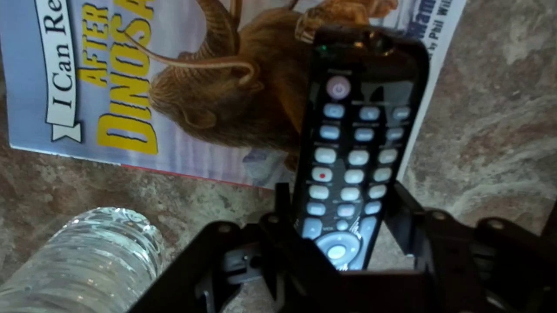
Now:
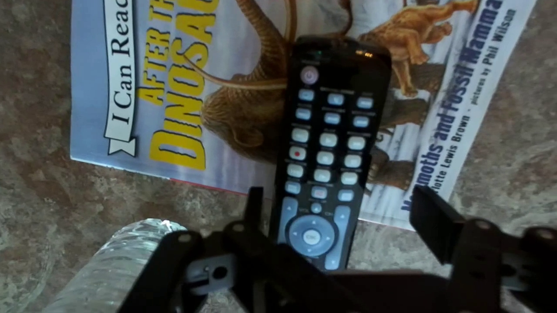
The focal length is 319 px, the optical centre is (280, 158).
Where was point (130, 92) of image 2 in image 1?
[70, 73]
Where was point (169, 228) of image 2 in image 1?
[124, 216]
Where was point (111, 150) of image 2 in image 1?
[55, 136]
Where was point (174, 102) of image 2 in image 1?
[118, 84]
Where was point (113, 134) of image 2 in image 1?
[56, 119]
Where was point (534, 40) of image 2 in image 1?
[478, 14]
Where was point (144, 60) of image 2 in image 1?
[82, 39]
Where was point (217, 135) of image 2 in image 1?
[168, 117]
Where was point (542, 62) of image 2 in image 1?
[485, 36]
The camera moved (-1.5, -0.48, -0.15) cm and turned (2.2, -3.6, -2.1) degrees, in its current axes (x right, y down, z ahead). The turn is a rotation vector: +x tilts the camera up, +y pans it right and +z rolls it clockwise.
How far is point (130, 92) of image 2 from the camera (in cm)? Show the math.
Match in image 1: (70, 73)
Lens distortion: small
Without the rotation = (70, 73) rotated by (-2.2, 3.6, 2.1) degrees = (102, 82)
Parallax in x = 102 - 130 = -28 px
Pixels from centre = 102 - 280 = -178 px
Depth = (focal length · move right - pixels from centre · move ahead) / parallax = (319 · (-1.5) - (-178) · (-0.15)) / (-28) = (-478.5 - 26.7) / (-28) = -505.2 / (-28) = 18.0 cm
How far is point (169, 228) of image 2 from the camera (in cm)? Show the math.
Match in image 1: (124, 216)
Lens distortion: small
Without the rotation = (124, 216) rotated by (-2.2, 3.6, 2.1) degrees = (145, 222)
Parallax in x = 145 - 169 = -24 px
Pixels from centre = 145 - 280 = -135 px
Depth = (focal length · move right - pixels from centre · move ahead) / parallax = (319 · (-1.5) - (-135) · (-0.15)) / (-24) = (-478.5 - 20.25) / (-24) = -498.75 / (-24) = 20.8 cm
